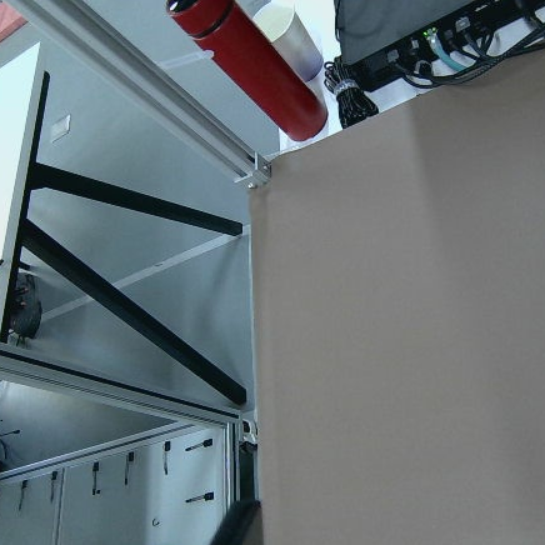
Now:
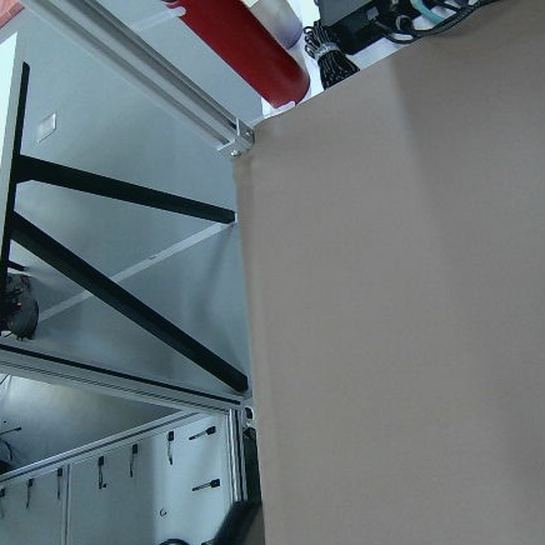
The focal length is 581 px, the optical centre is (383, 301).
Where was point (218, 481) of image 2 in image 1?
[212, 494]
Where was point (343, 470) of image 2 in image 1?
[343, 511]
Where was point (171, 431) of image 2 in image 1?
[168, 441]
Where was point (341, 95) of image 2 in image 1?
[360, 136]
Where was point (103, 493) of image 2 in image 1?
[96, 499]
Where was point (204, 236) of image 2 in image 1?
[211, 247]
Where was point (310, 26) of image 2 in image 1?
[331, 62]
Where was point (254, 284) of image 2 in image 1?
[264, 316]
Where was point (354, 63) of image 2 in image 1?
[372, 100]
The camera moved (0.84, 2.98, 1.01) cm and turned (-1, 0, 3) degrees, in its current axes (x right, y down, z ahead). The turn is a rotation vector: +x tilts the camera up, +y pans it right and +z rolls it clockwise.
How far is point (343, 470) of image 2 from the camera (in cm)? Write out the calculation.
Same point in image 1: (343, 511)
Lens distortion: small
With the camera's turn undone = (343, 511) rotated by (1, 0, -3) degrees = (354, 501)
Parallax in y = 501 - 470 = 31 px
Pixels from centre = 501 - 301 = 200 px
Depth = (focal length * move down - pixels from centre * move ahead) / parallax = (581 * 2.98 - 200 * 1.01) / 31 = (1731.38 - 202) / 31 = 1529.38 / 31 = 49.3 cm
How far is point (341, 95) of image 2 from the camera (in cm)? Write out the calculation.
Same point in image 1: (360, 136)
Lens distortion: small
With the camera's turn undone = (360, 136) rotated by (1, 0, -3) degrees = (351, 126)
Parallax in y = 126 - 95 = 31 px
Pixels from centre = 126 - 301 = -175 px
Depth = (focal length * move down - pixels from centre * move ahead) / parallax = (581 * 2.98 - (-175) * 1.01) / 31 = (1731.38 - (-176.75)) / 31 = 1908.13 / 31 = 61.6 cm
